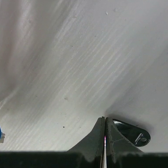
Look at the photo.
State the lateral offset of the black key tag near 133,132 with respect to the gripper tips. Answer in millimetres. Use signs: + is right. +26
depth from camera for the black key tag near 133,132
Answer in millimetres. 161
